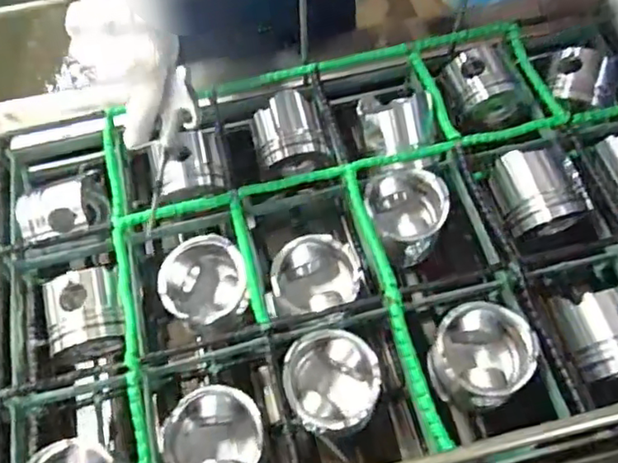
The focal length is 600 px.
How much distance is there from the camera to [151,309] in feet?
2.281

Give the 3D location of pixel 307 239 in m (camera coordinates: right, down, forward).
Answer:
(-0.002, 0.008, 0.644)

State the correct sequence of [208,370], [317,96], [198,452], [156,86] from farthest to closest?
[317,96]
[208,370]
[198,452]
[156,86]

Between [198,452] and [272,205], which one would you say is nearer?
[198,452]

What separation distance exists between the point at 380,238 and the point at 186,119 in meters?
0.239

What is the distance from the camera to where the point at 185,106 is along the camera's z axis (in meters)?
0.545

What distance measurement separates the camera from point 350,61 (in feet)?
2.503

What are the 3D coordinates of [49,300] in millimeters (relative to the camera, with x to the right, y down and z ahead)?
(-276, 73, 630)

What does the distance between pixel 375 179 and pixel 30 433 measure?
468 millimetres

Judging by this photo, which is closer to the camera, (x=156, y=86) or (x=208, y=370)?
(x=156, y=86)

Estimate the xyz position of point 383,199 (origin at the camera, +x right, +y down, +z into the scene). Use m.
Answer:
(0.087, -0.039, 0.710)

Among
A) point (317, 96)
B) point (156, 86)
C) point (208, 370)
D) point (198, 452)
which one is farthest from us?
point (317, 96)

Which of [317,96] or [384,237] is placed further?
[317,96]

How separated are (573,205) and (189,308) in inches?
17.48

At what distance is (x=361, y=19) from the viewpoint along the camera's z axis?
2053 millimetres

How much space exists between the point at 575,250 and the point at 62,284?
56.7 centimetres

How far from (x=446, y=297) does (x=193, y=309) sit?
11.25 inches

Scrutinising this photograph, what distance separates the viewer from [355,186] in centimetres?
65.9

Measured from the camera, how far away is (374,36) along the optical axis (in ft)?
6.809

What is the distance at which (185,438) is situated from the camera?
605 millimetres

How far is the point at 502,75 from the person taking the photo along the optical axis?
76.0 centimetres

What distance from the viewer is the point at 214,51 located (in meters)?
0.814

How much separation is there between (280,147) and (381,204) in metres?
0.139
